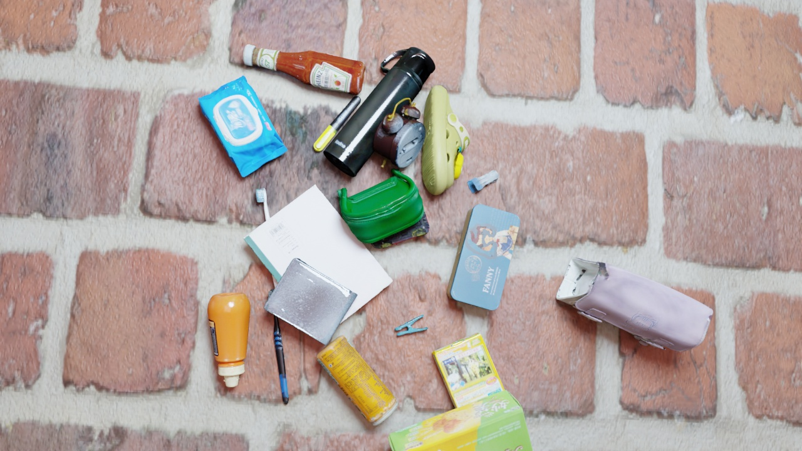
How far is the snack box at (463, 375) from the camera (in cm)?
96.1
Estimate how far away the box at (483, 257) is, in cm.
97.6
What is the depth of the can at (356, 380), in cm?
92.9
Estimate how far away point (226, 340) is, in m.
0.886
